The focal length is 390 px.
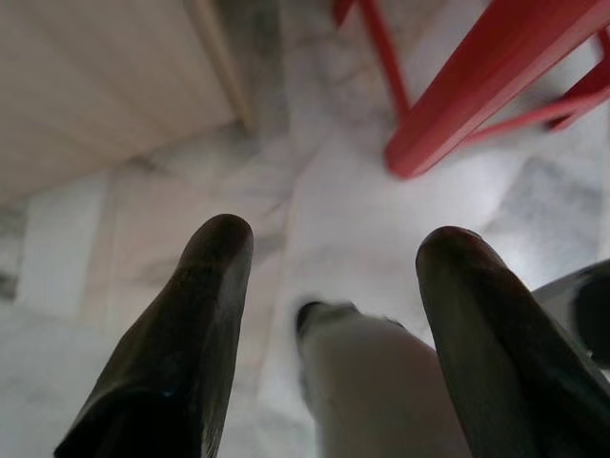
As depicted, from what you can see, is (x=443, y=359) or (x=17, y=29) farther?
(x=17, y=29)

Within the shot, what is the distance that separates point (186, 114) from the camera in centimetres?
48.8

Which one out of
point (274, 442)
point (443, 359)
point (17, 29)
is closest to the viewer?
point (443, 359)

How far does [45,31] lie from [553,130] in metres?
0.74

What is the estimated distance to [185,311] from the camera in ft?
0.20

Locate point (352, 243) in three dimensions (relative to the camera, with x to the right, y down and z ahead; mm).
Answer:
(77, 25, 660)

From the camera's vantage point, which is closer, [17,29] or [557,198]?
[17,29]

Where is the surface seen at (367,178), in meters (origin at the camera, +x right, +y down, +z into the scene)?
(0.105, -0.086, 0.669)

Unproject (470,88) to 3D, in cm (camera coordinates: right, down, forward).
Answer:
(17.2, -14.8, 40.5)

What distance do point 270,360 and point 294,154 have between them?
1.146ft

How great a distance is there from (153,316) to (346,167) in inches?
24.67

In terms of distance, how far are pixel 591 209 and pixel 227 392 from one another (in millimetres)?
800

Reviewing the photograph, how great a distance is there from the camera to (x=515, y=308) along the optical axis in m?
0.07

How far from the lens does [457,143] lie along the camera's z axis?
1.729 ft

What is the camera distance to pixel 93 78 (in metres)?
0.35

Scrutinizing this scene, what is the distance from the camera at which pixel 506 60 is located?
34.9 centimetres

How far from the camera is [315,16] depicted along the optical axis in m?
0.73

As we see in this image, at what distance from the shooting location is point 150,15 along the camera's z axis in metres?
0.29

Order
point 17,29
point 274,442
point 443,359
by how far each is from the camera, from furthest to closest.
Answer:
point 274,442 > point 17,29 > point 443,359

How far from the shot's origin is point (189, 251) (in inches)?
3.24

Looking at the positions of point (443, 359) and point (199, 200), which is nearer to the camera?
point (443, 359)

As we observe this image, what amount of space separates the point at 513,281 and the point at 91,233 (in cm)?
71.3

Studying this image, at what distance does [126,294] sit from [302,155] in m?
0.38
